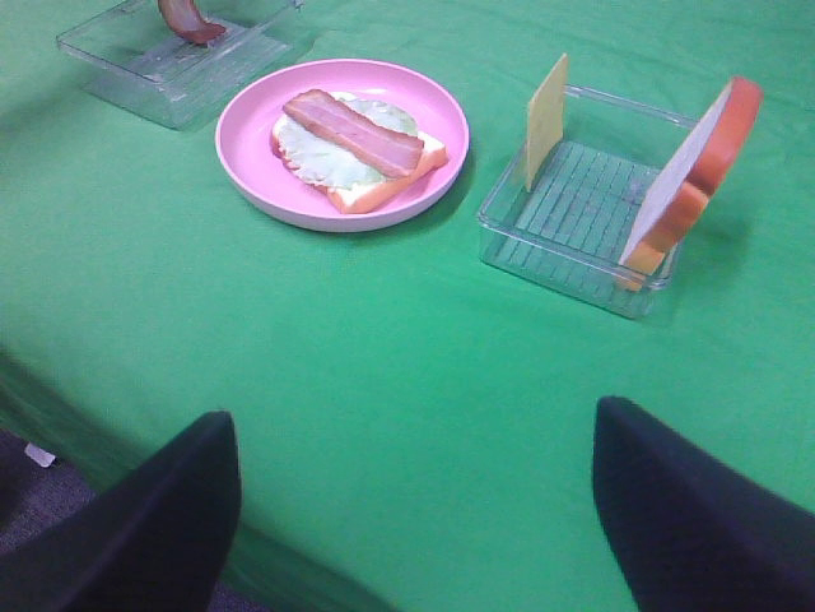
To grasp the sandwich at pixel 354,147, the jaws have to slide left.
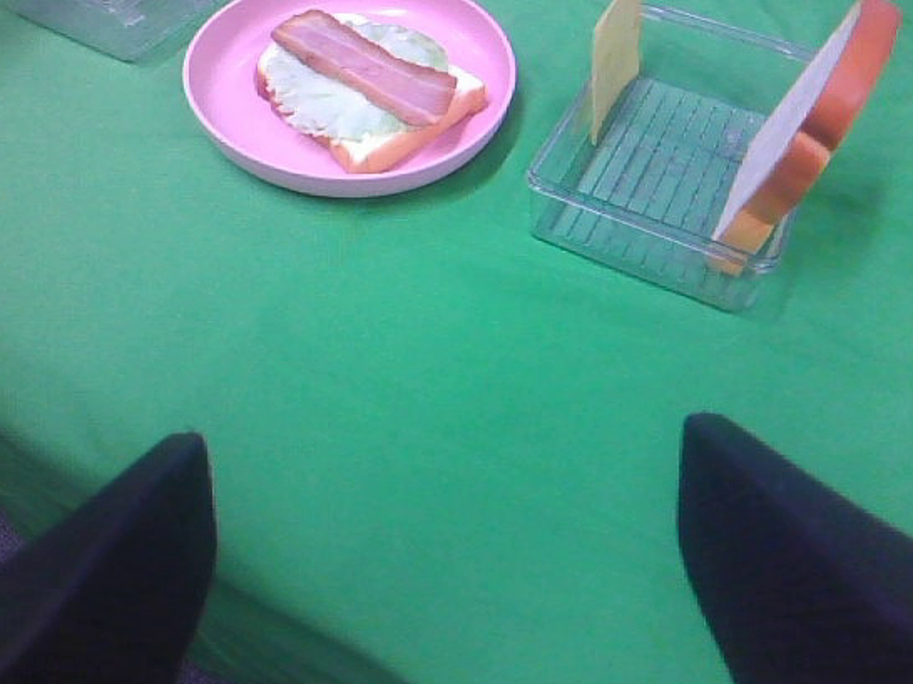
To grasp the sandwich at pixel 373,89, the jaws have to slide left.
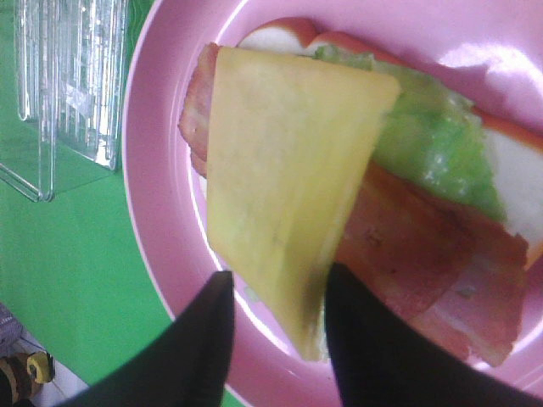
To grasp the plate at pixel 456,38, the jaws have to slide right.
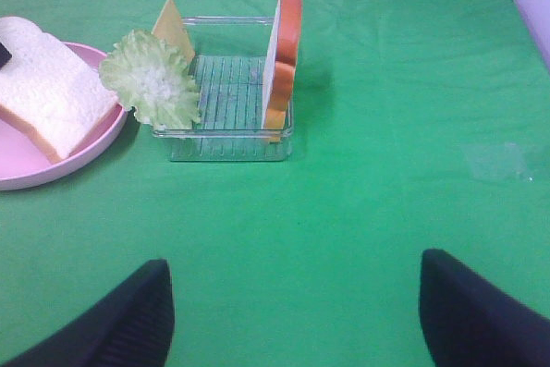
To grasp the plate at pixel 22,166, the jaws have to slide left.
